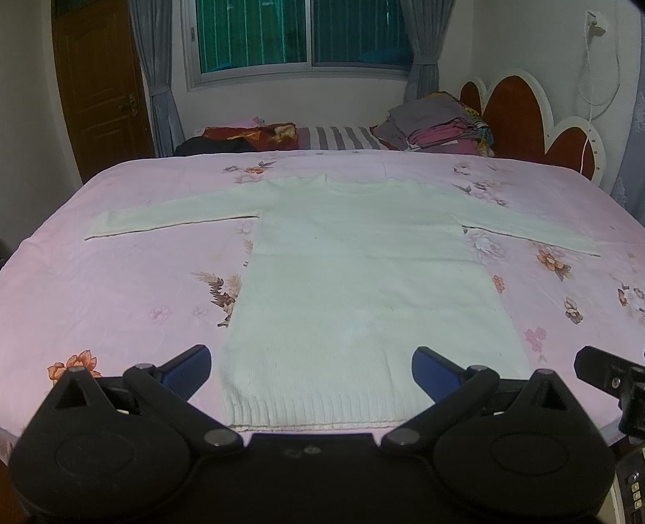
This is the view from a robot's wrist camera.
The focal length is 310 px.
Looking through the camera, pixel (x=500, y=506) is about 1.3 inches away.
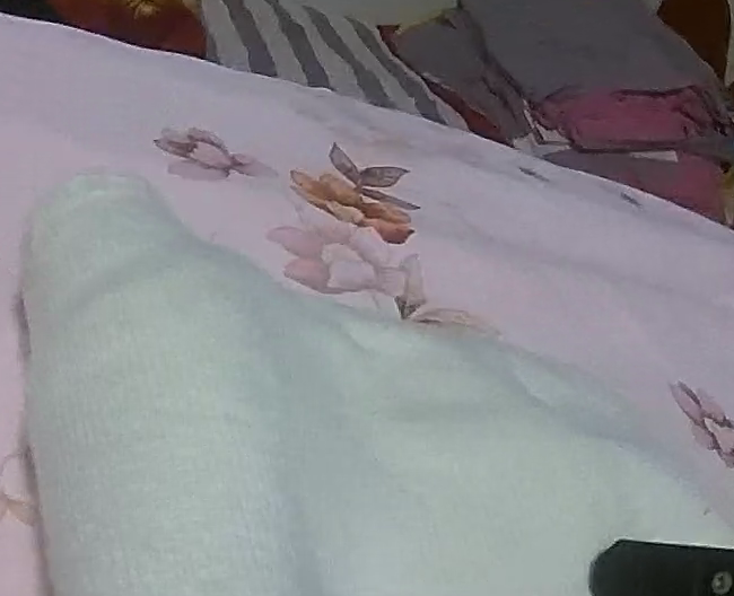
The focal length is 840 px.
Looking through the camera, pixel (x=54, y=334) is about 7.2 inches away.
